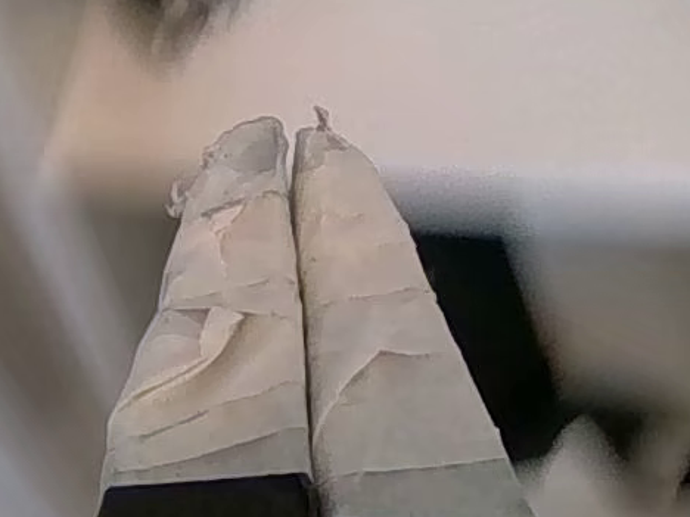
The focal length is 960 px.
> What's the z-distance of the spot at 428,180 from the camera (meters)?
0.473
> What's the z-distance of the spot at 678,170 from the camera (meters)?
0.478
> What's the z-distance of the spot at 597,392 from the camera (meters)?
0.911
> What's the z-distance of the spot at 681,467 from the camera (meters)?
0.880
